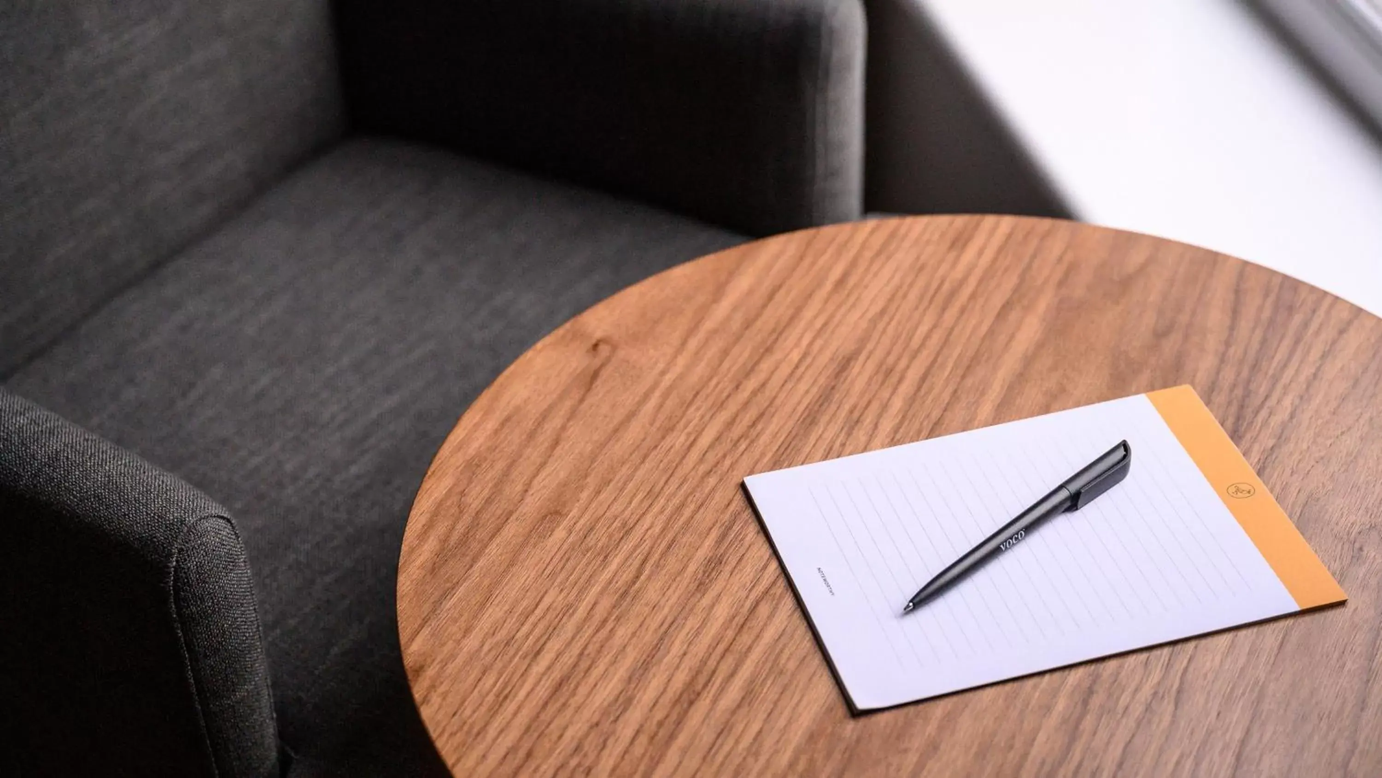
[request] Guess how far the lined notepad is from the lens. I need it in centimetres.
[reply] That's 71.7 cm.
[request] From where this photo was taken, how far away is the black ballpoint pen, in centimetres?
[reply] Roughly 73.1 cm.
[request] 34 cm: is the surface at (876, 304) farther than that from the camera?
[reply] Yes
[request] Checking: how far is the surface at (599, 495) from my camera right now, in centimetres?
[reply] That's 75.9 cm.
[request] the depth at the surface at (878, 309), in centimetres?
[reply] The surface at (878, 309) sits about 83.7 cm away.
